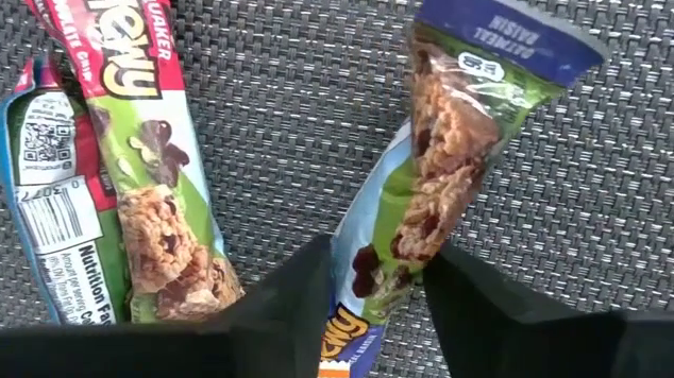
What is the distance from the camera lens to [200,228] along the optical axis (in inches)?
3.77

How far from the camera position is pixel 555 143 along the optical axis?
0.096 metres

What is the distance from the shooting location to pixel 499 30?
0.063 m

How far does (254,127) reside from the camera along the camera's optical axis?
10.5cm

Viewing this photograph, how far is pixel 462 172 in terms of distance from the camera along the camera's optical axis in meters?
0.071

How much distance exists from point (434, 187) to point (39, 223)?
0.098 metres

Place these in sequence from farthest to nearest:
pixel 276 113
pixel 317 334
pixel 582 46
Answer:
1. pixel 276 113
2. pixel 317 334
3. pixel 582 46

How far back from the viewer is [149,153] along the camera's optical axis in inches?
3.48

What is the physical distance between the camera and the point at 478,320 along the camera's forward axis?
0.067 meters

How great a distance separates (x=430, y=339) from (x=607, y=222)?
0.066 m

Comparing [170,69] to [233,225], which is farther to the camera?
[233,225]

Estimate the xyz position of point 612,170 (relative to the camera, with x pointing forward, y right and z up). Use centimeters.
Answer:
(9.6, 8.0, 0.5)

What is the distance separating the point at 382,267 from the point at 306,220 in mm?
36

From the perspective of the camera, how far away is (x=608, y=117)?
93 mm

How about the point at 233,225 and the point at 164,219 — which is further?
the point at 233,225

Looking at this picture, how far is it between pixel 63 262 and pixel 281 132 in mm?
68

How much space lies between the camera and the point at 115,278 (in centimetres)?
10.0

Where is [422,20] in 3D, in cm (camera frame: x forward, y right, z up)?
(7.0, 1.8, 3.5)

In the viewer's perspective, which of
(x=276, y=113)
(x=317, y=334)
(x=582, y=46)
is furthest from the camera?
(x=276, y=113)

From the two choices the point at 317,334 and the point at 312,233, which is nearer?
the point at 317,334

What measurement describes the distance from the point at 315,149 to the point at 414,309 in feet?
0.205

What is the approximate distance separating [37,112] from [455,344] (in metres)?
0.116

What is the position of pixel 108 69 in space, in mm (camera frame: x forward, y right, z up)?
(85, -56, 30)
